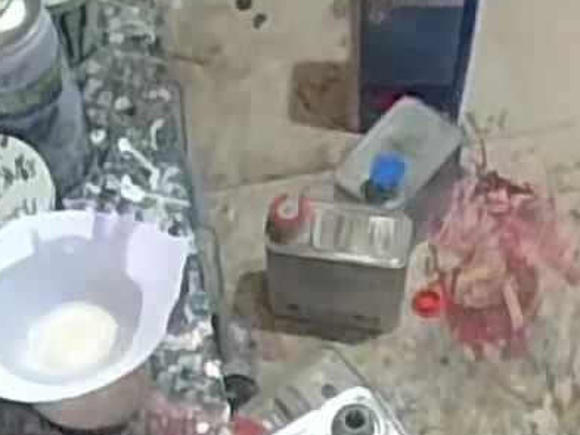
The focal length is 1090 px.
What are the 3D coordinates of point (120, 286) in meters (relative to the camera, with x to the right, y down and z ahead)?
(-0.094, 0.038, 0.603)

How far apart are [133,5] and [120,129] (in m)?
0.106

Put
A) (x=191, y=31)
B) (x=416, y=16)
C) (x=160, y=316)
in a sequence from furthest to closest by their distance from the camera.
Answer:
1. (x=191, y=31)
2. (x=416, y=16)
3. (x=160, y=316)

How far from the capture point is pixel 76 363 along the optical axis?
1.962ft

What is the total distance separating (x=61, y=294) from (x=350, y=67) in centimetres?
102.0

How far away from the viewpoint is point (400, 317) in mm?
1413

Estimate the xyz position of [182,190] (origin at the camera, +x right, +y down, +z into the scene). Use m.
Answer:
(-0.071, -0.018, 0.721)

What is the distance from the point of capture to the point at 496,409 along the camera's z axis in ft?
4.353

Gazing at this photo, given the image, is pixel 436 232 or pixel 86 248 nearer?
pixel 86 248

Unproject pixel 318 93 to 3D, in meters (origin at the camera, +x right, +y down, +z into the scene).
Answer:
(0.039, -0.172, 1.525)

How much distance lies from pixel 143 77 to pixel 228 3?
85.3 centimetres

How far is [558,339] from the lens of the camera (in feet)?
4.489

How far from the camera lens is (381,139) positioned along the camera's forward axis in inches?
51.66

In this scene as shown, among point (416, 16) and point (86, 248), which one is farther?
point (416, 16)

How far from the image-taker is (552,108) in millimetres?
1493

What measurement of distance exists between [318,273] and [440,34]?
0.319 m

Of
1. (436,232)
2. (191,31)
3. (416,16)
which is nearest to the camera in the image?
(416,16)

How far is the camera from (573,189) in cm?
145.2

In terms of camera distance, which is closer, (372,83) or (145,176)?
(145,176)

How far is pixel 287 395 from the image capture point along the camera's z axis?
1.151 meters

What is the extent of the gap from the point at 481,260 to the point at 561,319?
0.402ft

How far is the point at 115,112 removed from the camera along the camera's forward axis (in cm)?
74.9

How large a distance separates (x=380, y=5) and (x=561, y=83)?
0.365 meters
